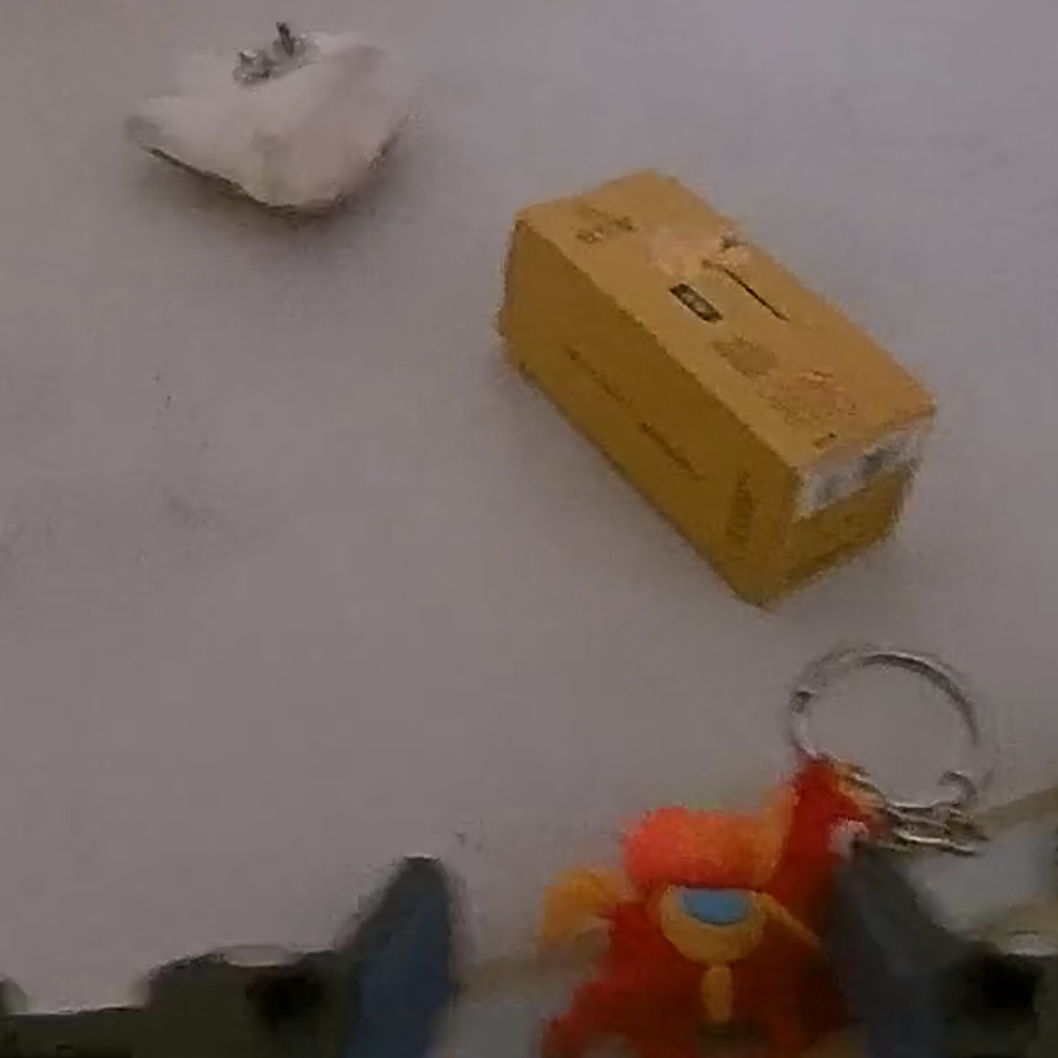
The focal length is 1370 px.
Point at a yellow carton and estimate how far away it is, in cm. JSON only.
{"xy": [715, 380], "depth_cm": 19.8}
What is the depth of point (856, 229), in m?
0.28
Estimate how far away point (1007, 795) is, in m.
0.19
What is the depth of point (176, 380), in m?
0.23
